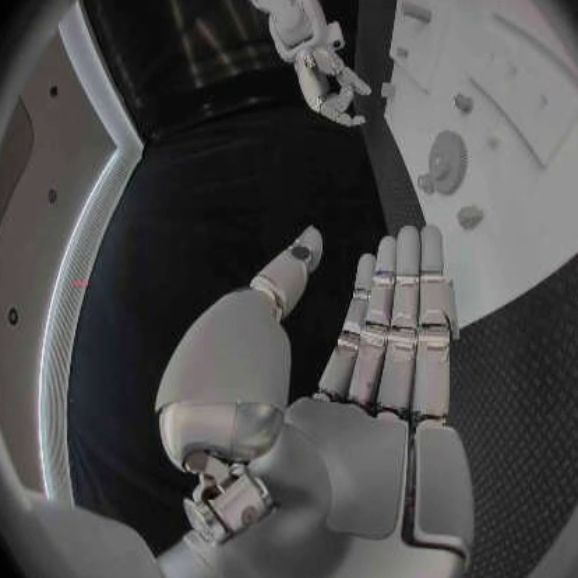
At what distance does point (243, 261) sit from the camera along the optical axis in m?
0.75

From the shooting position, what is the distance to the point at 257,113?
4.003ft

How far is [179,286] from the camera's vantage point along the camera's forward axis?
2.498 feet

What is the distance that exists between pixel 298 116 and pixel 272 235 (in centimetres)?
86.9

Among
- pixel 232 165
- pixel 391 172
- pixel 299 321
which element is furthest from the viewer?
pixel 232 165

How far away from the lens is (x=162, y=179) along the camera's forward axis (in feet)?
3.71

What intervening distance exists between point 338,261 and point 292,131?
0.82m

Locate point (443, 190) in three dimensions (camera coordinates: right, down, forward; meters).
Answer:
(0.176, -0.093, 0.161)

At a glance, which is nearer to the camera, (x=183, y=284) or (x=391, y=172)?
(x=391, y=172)

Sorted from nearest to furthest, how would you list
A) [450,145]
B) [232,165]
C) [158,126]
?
[450,145] → [232,165] → [158,126]

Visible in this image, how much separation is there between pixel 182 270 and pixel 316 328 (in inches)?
24.74

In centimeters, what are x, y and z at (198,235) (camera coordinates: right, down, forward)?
(-43.5, -20.5, 84.8)

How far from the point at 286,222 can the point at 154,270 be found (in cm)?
68.5

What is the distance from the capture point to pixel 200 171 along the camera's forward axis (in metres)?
1.06

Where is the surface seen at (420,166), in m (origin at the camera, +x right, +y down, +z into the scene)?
(0.191, -0.147, 0.215)

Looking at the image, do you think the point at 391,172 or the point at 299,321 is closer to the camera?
the point at 391,172

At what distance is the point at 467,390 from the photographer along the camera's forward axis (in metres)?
0.14

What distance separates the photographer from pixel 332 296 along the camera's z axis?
2.043 ft

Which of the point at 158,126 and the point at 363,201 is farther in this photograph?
the point at 158,126

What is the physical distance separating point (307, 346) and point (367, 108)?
600mm

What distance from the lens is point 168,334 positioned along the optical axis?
0.68m

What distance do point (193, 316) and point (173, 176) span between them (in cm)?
92.2

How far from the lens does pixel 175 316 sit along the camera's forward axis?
0.71 metres
